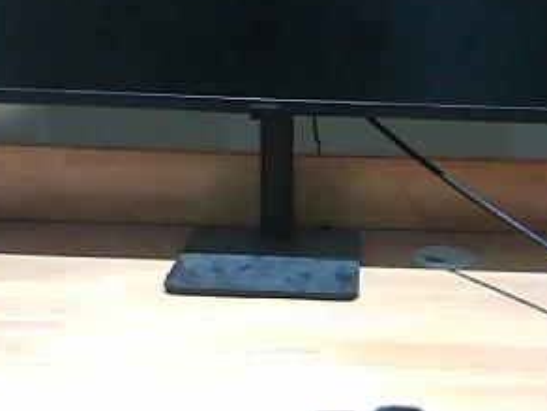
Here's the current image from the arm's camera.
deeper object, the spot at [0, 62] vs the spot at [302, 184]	the spot at [302, 184]
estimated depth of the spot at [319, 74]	80.8 centimetres
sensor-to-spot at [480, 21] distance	78.0 centimetres
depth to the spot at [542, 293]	82.4 centimetres
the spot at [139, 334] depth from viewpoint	73.5 centimetres
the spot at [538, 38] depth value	77.7 centimetres
